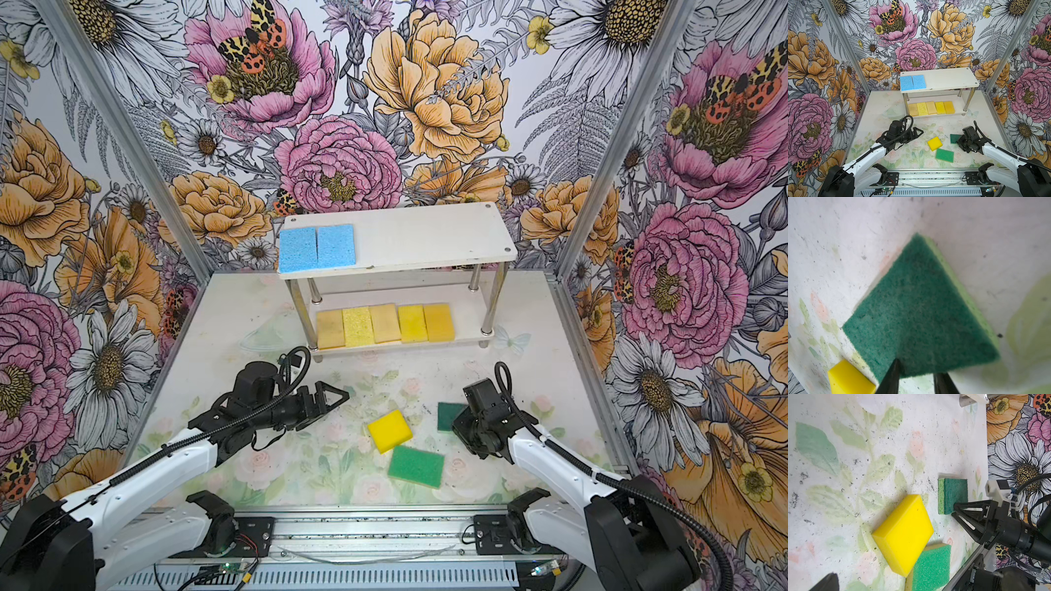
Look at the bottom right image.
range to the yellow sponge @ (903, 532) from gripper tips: 12.9 cm.
